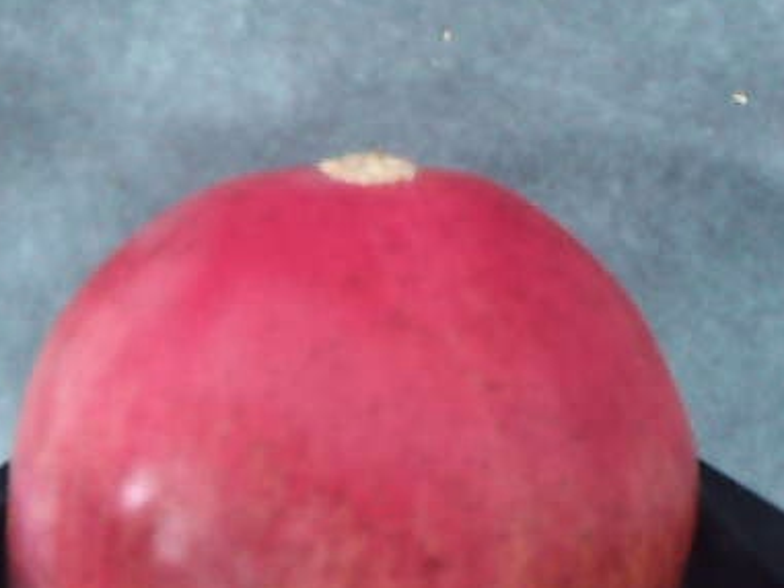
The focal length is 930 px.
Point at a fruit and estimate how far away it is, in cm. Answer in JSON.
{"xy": [354, 482], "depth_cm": 7.7}
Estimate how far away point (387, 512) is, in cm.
7.6
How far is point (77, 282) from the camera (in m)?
0.15
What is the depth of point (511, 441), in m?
0.08
